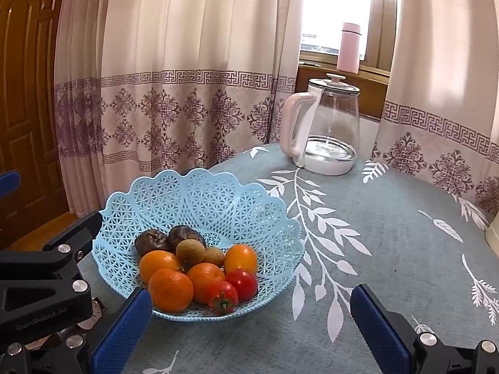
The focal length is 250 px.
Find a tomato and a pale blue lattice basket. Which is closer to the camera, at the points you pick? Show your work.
Tomato: pixel (220, 297), depth ≈ 18.9 cm
Pale blue lattice basket: pixel (229, 212), depth ≈ 32.8 cm
Depths: 18.9 < 32.8
Closer: tomato
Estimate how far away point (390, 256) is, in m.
0.307
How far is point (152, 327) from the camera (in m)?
0.201
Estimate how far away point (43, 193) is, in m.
1.309
